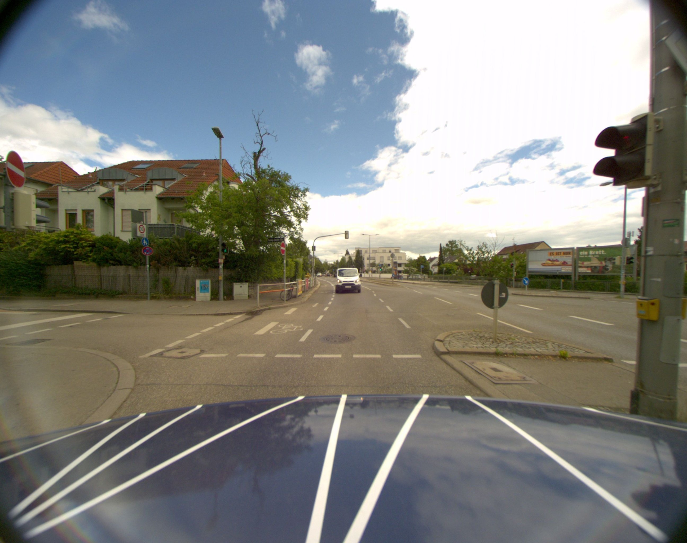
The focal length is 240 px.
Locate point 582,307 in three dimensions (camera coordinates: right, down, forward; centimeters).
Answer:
(1071, 149, 1088)

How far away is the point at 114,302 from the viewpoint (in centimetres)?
1148

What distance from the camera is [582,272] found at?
970 inches

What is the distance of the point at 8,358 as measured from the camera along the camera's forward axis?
472cm

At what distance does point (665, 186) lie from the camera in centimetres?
212

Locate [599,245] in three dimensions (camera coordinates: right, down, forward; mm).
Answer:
(24982, -2845, 23654)

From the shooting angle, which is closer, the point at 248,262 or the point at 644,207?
the point at 644,207

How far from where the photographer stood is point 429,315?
8.38m

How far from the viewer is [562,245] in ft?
83.5

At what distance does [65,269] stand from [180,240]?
568 centimetres

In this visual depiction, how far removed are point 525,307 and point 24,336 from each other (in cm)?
1689

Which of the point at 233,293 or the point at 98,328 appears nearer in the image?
the point at 98,328

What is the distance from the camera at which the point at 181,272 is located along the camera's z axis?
12.1 m

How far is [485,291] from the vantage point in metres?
4.93

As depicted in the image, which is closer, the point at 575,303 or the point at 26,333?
the point at 26,333

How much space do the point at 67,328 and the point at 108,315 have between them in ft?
6.00

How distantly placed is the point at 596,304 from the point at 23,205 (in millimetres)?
19474

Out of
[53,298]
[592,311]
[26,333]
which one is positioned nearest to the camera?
[26,333]

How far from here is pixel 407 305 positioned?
11.1 meters

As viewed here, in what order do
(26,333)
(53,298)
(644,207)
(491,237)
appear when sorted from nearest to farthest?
(644,207)
(26,333)
(53,298)
(491,237)

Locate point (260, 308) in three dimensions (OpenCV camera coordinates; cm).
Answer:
(-378, 153, 1076)

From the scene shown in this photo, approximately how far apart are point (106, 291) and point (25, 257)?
3773mm

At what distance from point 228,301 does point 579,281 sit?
1260 inches
